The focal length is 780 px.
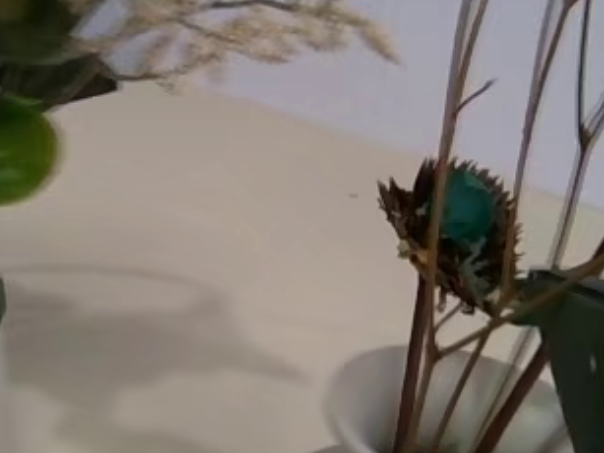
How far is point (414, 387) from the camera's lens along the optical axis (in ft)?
0.518

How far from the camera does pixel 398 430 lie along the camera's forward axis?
16.1 cm

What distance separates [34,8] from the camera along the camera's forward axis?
0.130 metres

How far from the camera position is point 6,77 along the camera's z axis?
14.7 centimetres

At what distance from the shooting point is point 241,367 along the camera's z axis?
1.284 ft

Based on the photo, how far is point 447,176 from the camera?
0.460ft

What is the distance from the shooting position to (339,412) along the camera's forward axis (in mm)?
148
